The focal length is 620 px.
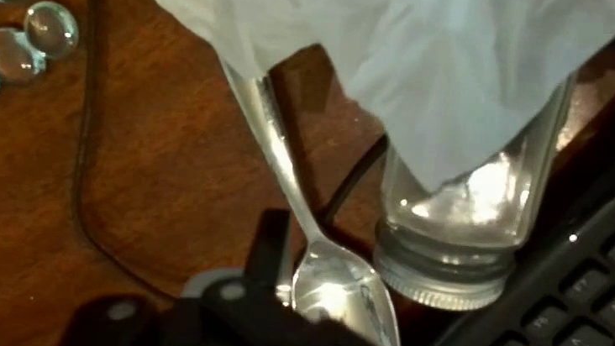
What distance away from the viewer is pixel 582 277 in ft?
0.63

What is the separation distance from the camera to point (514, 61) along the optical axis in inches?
5.08

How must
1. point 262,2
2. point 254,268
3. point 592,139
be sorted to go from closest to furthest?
point 254,268, point 262,2, point 592,139

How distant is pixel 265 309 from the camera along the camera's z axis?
4.33 inches

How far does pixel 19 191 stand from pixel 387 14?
0.564ft

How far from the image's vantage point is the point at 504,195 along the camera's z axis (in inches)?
6.25

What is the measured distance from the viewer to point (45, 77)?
0.710 ft

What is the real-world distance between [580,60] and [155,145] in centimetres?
14.8

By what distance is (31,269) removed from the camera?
0.850ft

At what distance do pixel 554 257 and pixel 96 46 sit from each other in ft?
0.54

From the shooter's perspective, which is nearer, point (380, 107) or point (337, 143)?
point (380, 107)

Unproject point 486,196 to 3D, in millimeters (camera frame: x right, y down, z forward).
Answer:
(47, 6, 159)

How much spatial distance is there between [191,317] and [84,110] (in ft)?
0.40

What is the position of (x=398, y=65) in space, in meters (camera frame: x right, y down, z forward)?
(0.020, -0.024, 0.134)

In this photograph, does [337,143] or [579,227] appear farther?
[337,143]

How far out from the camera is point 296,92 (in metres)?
0.21

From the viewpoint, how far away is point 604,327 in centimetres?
20.6

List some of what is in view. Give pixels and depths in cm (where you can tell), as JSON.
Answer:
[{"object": "metal spoon", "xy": [347, 294], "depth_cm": 22.2}, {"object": "glass container", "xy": [455, 231]}]
